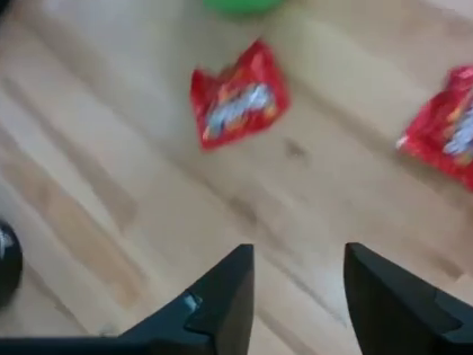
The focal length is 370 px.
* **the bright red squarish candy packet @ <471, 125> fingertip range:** 7.9in.
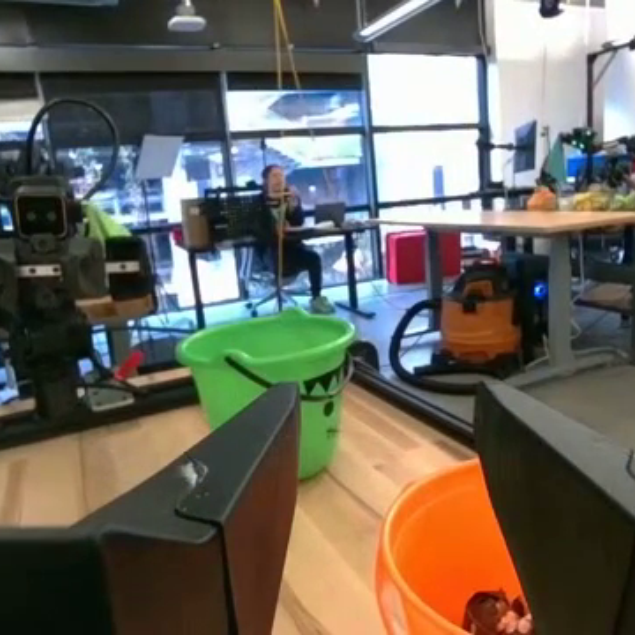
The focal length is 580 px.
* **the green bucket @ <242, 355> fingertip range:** 14.4in.
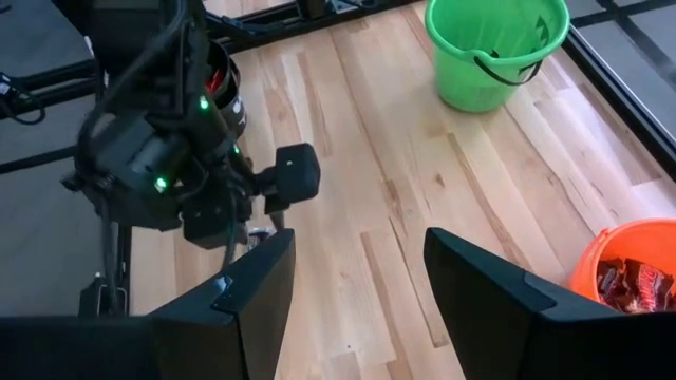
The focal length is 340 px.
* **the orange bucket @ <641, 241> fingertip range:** 14.2in.
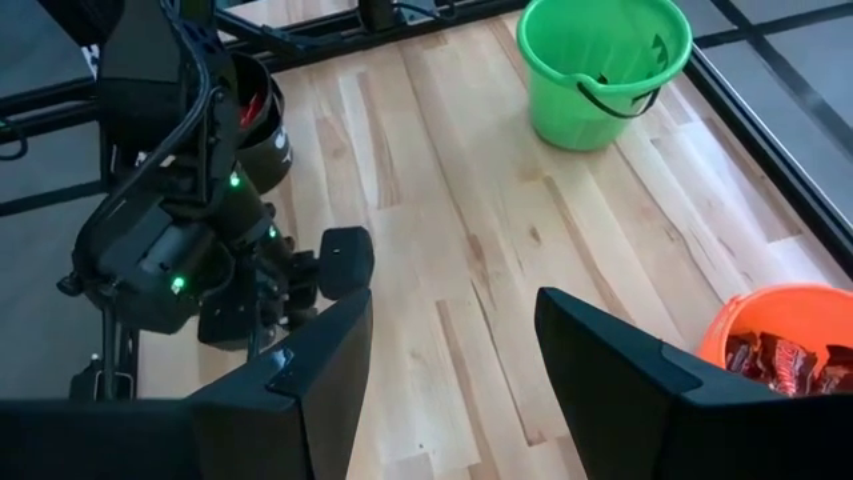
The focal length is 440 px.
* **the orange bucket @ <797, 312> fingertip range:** 14.3in.
